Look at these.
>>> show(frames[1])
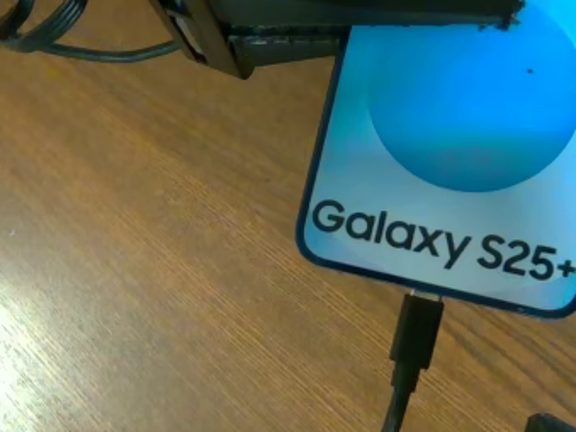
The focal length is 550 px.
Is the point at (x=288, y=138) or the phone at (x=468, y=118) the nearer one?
The phone at (x=468, y=118), by the look of it.
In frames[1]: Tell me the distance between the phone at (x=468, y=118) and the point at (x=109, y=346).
About 0.284 m, straight-line.
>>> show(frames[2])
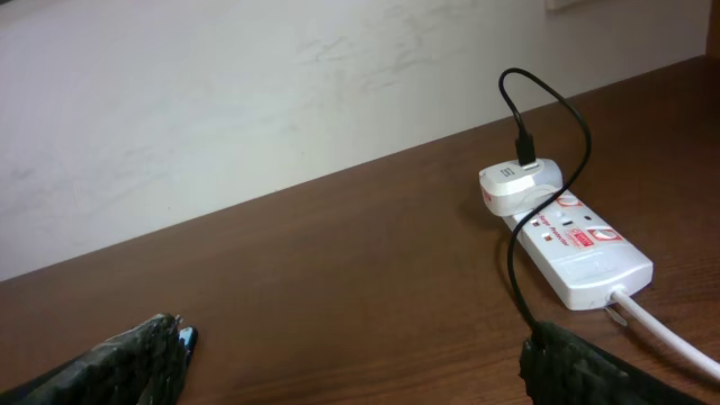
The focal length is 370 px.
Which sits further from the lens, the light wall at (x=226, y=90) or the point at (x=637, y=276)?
The light wall at (x=226, y=90).
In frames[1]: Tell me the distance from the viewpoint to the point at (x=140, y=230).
0.381 m from the camera.
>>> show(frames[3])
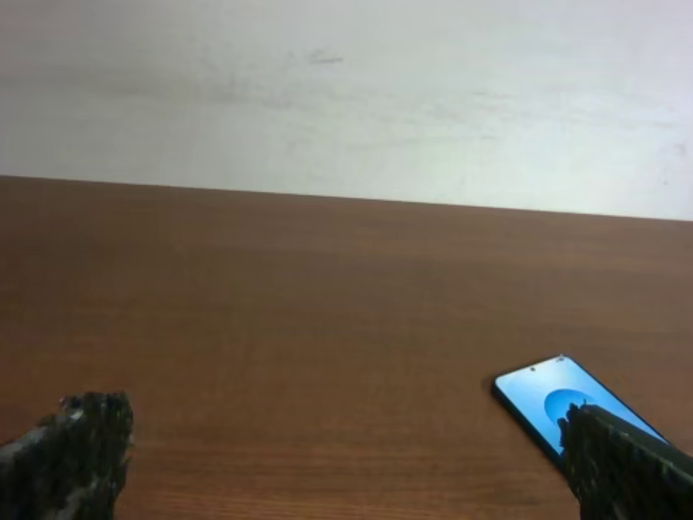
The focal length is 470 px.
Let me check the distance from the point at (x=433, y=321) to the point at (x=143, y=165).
Roughly 0.441 m.
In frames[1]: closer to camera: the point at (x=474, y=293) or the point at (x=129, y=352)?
The point at (x=474, y=293), it seems.
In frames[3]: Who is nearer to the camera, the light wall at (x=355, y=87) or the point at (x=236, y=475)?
That's the point at (x=236, y=475).
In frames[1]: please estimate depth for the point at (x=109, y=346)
Its depth is about 0.352 m.
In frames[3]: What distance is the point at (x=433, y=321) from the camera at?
0.405 m, roughly.
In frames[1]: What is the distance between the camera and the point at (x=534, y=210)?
0.143 m.
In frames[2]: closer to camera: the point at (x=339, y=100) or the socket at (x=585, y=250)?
The closer one is the socket at (x=585, y=250).
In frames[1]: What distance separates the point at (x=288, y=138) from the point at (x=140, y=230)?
Around 0.121 m.
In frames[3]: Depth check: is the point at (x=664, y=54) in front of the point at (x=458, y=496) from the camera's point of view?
no
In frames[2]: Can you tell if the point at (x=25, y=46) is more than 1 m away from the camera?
no
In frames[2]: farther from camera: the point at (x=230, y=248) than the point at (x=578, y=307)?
yes
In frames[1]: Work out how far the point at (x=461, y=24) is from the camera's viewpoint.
Looks like 0.152 m.
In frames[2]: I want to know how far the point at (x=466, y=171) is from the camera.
0.495 m from the camera.
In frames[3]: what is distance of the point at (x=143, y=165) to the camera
The camera is 0.620 m from the point at (x=143, y=165).
